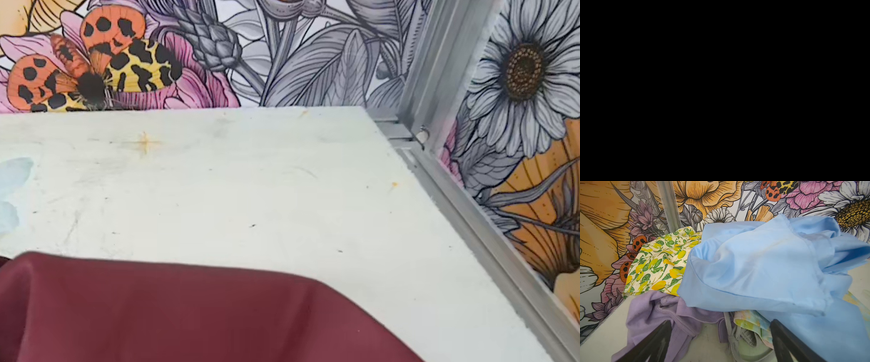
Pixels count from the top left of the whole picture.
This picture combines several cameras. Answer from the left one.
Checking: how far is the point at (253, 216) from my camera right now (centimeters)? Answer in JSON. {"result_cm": 32.3}
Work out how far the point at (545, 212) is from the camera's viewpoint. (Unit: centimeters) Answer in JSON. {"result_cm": 40.1}
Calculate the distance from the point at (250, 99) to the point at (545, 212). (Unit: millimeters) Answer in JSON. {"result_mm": 255}
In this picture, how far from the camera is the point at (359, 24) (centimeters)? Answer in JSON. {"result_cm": 46.9}
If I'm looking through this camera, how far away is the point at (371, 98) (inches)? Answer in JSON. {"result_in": 20.2}
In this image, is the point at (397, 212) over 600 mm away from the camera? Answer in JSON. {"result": false}
